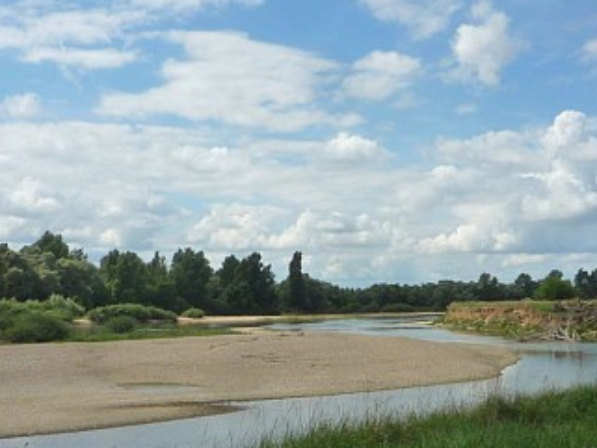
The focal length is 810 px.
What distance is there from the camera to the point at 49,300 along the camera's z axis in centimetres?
5942

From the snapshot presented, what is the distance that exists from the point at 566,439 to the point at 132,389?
13991mm

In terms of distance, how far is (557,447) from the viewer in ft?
27.7

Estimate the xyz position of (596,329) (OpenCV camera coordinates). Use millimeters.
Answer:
(17238, 6164, 45553)

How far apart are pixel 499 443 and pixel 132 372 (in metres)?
17.6

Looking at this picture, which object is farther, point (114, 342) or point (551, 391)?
point (114, 342)

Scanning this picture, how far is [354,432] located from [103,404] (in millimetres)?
8715

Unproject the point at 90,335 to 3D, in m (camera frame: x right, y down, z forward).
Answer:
(-11.71, 6.36, 45.75)

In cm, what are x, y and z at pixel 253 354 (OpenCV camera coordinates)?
(-172, 511, 3130)

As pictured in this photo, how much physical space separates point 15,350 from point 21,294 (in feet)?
103

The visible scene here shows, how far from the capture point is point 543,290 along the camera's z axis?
249 feet

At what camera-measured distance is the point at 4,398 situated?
61.8ft

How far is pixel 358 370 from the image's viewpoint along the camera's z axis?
83.1ft

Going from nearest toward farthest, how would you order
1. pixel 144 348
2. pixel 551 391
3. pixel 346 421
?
1. pixel 346 421
2. pixel 551 391
3. pixel 144 348

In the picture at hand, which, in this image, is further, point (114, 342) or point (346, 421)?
point (114, 342)

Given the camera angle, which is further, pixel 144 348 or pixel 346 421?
pixel 144 348

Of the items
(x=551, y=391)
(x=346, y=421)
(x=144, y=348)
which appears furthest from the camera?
(x=144, y=348)

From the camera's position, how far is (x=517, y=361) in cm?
3050

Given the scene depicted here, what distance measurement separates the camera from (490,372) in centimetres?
2486

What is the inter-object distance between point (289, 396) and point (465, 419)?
8335mm

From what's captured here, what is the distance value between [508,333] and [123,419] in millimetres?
41096

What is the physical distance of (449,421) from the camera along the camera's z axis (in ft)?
37.0

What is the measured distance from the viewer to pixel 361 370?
25281mm
